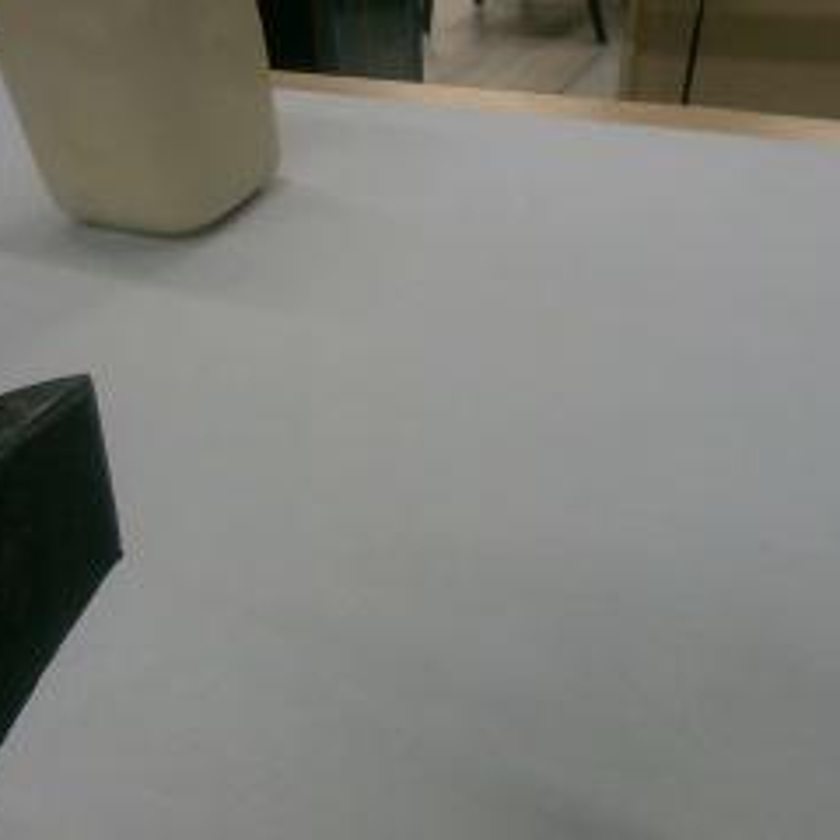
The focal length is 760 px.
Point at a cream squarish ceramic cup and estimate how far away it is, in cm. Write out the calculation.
Position in the image: (134, 75)
Endpoints: (19, 117), (274, 117)
Size in the image = 274 - 19 = 255 px
True size ~ 9.7 cm
Depth = focal length * true size / size in the image = 760 * 9.7 / 255 = 28.9 cm
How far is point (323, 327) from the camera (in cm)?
25.1
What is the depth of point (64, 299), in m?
0.275
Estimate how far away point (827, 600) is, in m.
0.158
